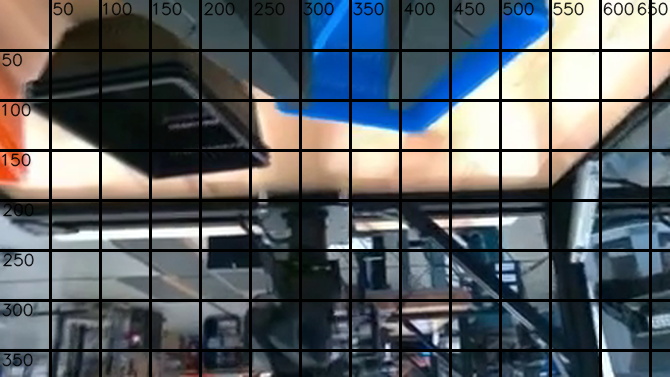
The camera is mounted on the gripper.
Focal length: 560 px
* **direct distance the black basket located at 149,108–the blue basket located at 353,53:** 195 mm
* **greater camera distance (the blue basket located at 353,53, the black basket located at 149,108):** the black basket
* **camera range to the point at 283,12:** 92 mm
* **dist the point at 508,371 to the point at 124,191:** 1862 mm
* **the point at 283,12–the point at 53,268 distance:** 4554 mm
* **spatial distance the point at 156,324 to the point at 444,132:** 5197 mm
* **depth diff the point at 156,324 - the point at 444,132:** 4726 mm
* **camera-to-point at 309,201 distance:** 757 mm
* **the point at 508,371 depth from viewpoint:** 2163 mm
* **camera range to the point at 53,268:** 4161 mm
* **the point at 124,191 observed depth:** 732 mm
